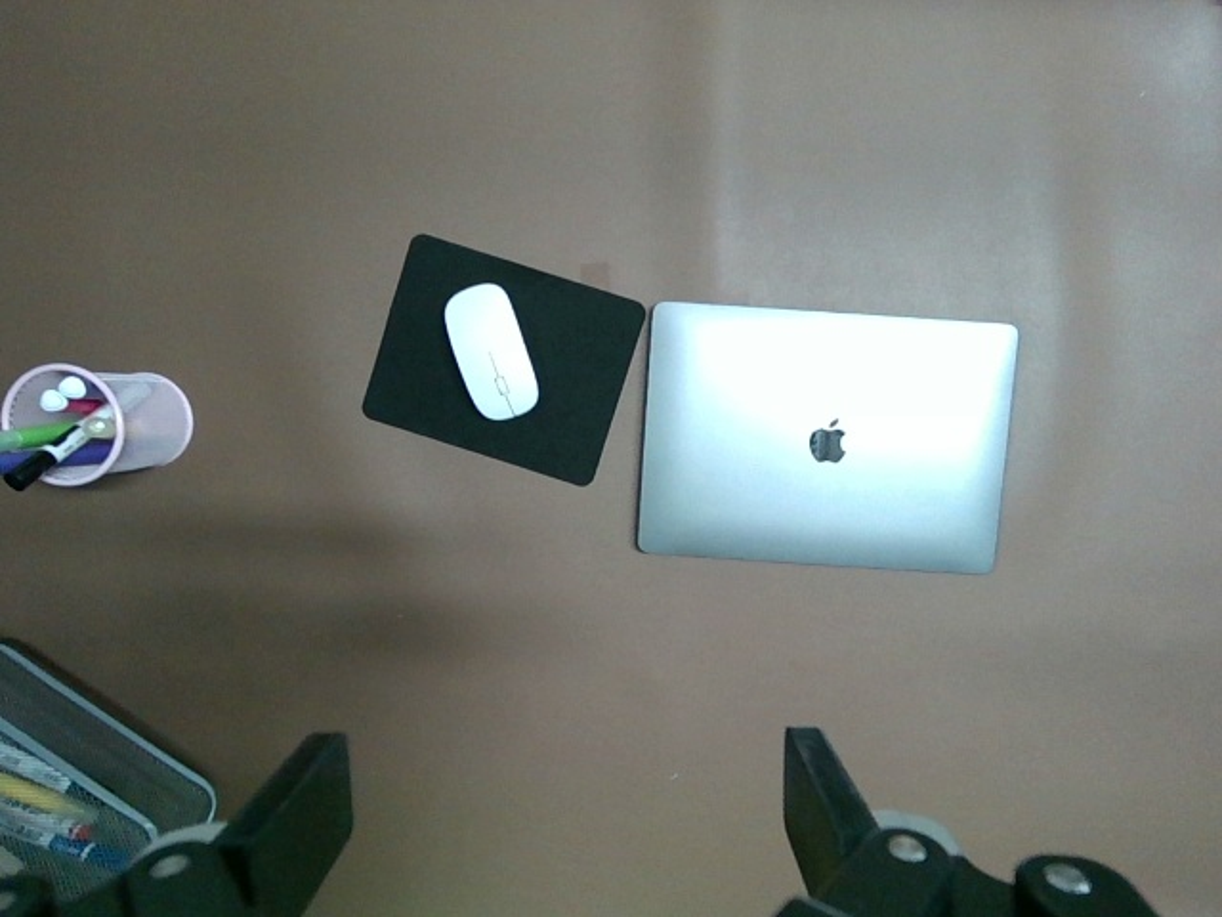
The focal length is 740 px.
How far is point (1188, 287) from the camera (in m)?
0.606
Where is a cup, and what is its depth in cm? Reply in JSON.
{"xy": [155, 428], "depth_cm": 59.7}
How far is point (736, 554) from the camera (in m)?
0.630
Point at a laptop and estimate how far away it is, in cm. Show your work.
Location: (816, 438)
Edges: (646, 426), (1004, 450)
Size in pixels = sqrt((1004 - 646)^2 + (450 - 426)^2) = 359 px
Physical size ≈ 30.1 cm
Depth = focal length * physical size / size in pixels = 740 * 30.1 / 359 = 62.0 cm
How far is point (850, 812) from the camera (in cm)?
11.6
